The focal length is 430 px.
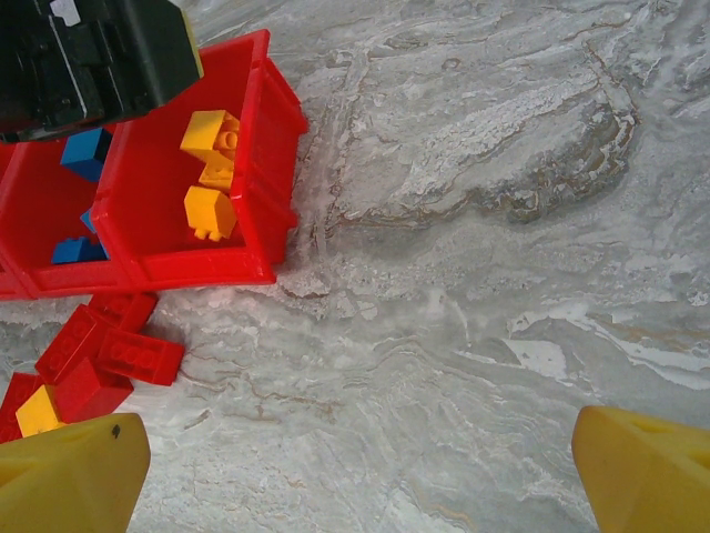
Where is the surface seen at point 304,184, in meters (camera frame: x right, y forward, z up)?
(-0.042, 0.353, 0.067)

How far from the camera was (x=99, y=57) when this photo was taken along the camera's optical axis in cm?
20.1

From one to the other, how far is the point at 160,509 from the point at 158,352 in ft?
0.35

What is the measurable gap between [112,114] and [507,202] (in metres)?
0.24

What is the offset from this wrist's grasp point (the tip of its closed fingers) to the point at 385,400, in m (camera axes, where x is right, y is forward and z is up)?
(0.017, 0.178, -0.048)

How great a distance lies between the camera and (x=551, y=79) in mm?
307

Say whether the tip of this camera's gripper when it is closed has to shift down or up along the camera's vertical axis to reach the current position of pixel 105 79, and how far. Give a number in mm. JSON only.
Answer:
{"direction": "up", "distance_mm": 125}

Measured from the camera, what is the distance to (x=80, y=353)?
1.137 ft

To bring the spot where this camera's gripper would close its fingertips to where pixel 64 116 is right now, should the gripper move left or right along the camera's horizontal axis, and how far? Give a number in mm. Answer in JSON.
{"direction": "left", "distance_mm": 139}

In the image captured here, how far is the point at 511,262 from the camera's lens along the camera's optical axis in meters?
0.27

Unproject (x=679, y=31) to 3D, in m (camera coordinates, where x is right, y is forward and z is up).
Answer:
(0.215, 0.286, 0.157)

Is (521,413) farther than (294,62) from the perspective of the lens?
No

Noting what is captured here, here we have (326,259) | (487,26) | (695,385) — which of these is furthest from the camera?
(487,26)

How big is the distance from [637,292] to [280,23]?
40.2 centimetres

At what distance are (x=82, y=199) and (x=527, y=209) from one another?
40.0cm

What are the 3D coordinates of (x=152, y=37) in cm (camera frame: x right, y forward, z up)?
(-10.2, 21.4, 11.5)

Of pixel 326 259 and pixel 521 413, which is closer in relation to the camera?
pixel 521 413

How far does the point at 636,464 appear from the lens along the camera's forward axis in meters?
0.07

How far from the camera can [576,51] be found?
30.8cm

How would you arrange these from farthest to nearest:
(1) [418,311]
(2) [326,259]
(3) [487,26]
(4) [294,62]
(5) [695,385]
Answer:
(4) [294,62], (3) [487,26], (2) [326,259], (1) [418,311], (5) [695,385]

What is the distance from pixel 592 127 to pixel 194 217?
0.968ft

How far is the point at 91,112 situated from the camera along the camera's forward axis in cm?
19.9

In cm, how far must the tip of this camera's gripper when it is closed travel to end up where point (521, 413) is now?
18.1

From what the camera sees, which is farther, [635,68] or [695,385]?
[635,68]

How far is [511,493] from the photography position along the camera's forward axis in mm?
231

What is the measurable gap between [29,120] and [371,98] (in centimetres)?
23.9

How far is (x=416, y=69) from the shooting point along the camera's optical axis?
35.4cm
